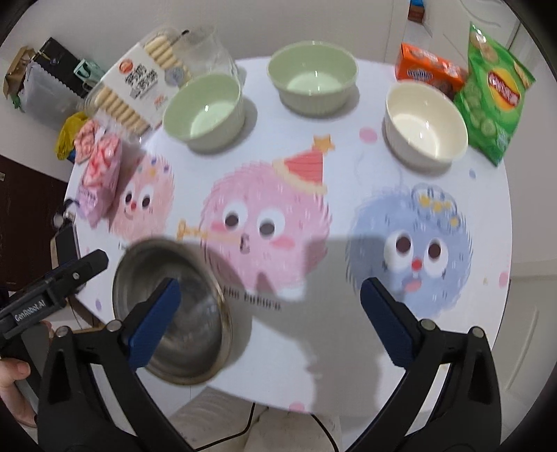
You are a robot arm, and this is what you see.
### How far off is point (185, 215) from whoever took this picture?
Approx. 10.9 in.

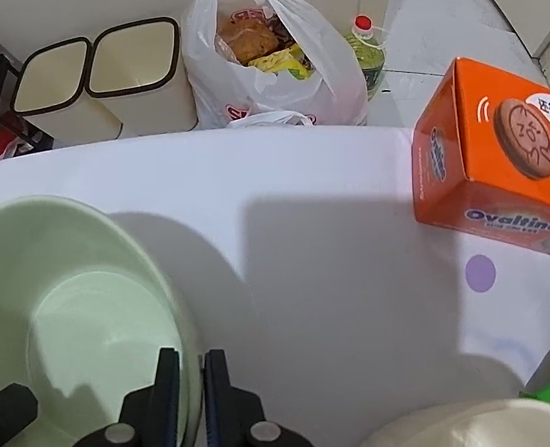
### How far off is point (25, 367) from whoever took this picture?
Approx. 5.2 in.

